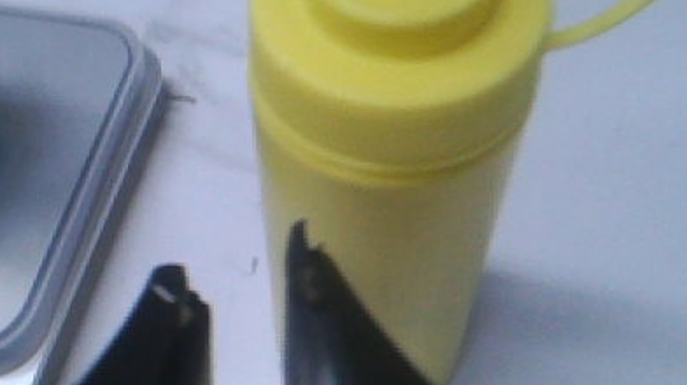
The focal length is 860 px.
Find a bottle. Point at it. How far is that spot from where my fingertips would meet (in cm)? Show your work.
Where the fingertips would meet: at (250, 324), depth ~ 11.7 cm
Bottle: at (402, 4), depth ~ 15.3 cm
Ahead = object depth - fingertip depth = 15.3 - 11.7 = 3.6 cm
Right of the fingertips ~ 2.8 cm
Down from the fingertips ~ -4.7 cm
Distance = sqrt(ahead**2 + right**2 + down**2) = sqrt(3.6**2 + 2.8**2 + (-4.7)**2) = 6.5 cm
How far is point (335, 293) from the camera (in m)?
0.099
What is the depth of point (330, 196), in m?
0.166
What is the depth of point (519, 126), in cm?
16.9
